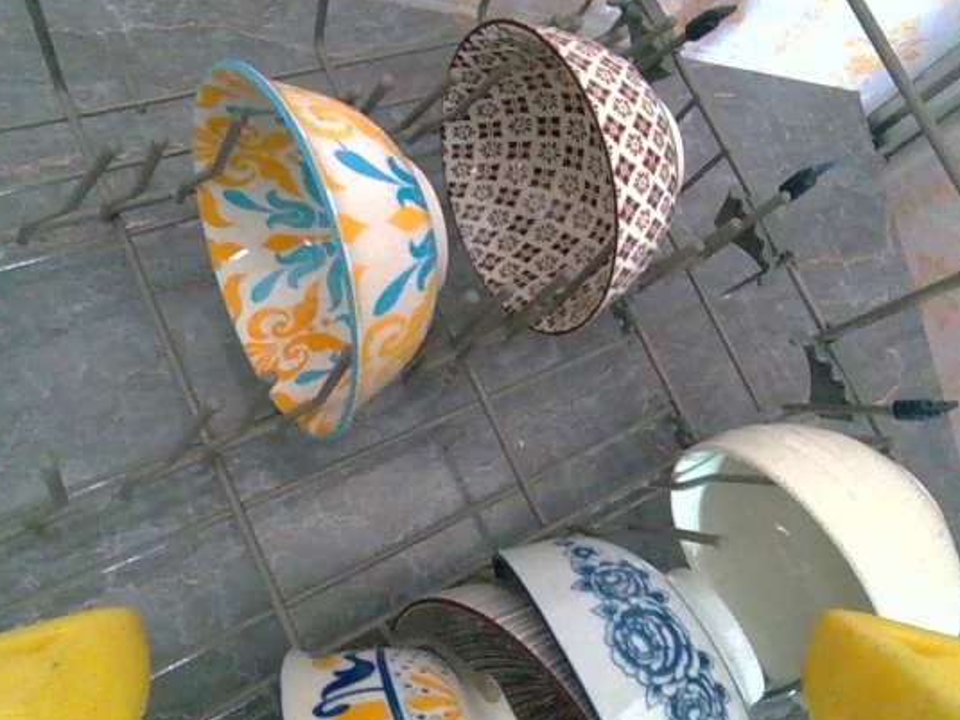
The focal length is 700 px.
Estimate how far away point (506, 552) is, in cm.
23.4
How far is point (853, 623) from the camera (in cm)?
8.5
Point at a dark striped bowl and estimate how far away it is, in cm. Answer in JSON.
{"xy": [497, 665], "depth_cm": 21.6}
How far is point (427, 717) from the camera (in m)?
0.183
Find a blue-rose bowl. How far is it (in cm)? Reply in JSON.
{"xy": [641, 665], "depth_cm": 18.9}
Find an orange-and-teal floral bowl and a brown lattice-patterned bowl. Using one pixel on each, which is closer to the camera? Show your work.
Orange-and-teal floral bowl: pixel (318, 245), depth ≈ 27.8 cm
Brown lattice-patterned bowl: pixel (560, 171), depth ≈ 31.3 cm
Depths: 27.8 < 31.3
Closer: orange-and-teal floral bowl
